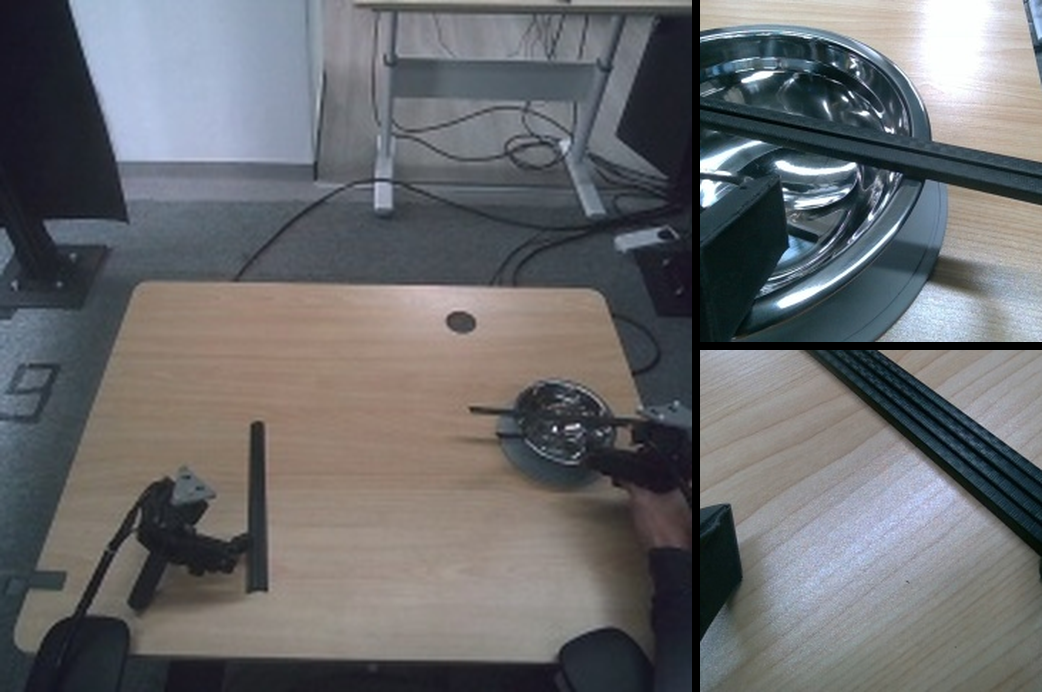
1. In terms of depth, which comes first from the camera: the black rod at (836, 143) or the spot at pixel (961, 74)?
The black rod at (836, 143)
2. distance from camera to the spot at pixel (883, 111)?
Approximately 5.3 in
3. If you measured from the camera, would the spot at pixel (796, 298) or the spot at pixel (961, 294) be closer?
The spot at pixel (796, 298)
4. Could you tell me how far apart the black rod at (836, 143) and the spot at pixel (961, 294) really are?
Approximately 3.2 in
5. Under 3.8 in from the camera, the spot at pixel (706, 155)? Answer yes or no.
No
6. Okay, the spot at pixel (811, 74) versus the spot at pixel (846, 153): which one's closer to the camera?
The spot at pixel (846, 153)
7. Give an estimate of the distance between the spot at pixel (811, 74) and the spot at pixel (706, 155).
Approximately 2.4 in
